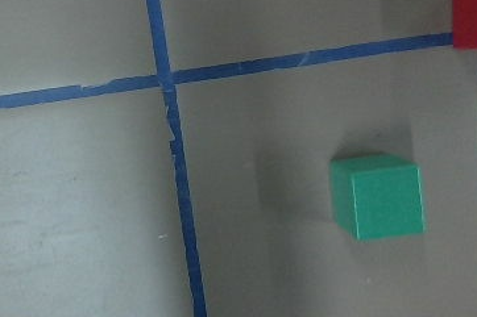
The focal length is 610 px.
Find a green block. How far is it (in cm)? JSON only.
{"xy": [376, 188], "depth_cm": 41.5}
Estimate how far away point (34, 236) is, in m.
0.457
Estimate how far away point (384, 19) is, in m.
0.452
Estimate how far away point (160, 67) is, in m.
0.447
